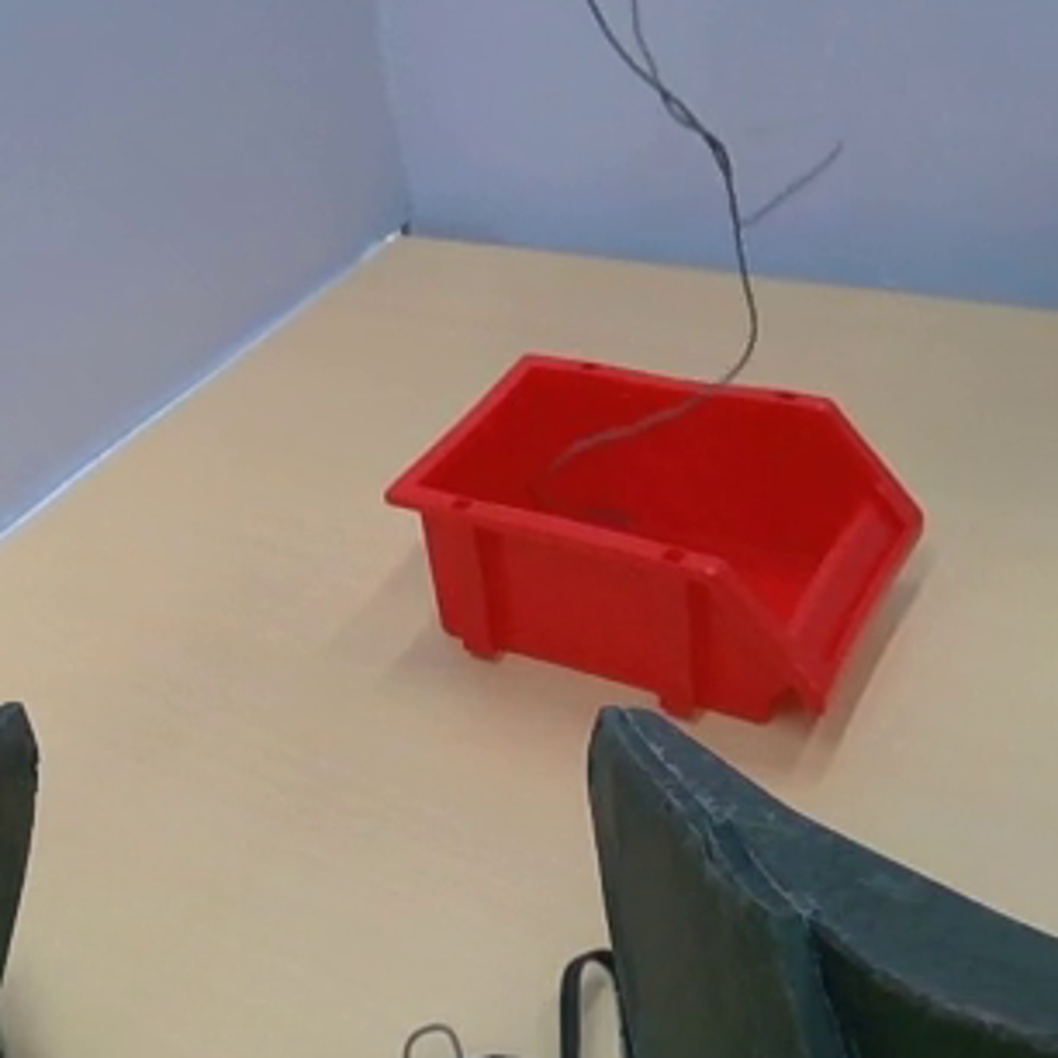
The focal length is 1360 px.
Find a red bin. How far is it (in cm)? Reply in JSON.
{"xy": [703, 561], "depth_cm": 47.3}
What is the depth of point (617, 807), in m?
0.134
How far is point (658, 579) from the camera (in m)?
0.488
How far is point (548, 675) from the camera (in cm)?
55.7
